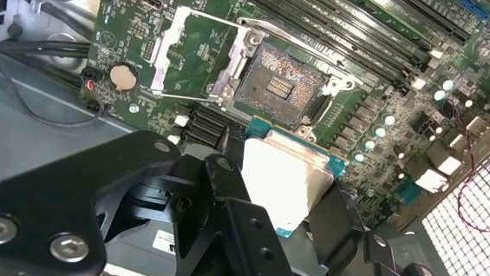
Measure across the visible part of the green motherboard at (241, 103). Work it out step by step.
Actual size ≈ 31.1 cm
Opposite edges: (106, 103), (487, 103)
Apparent size = 487 - 106 = 381 px
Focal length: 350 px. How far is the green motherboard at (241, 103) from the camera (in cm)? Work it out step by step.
Depth = focal length · actual size / apparent size = 350 · 31.1 / 381 = 28.6 cm
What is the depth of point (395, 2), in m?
0.235
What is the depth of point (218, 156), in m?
0.115
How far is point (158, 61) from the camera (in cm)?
22.0
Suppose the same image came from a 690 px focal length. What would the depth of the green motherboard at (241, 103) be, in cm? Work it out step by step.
Depth = focal length · actual size / apparent size = 690 · 31.1 / 381 = 56.3 cm
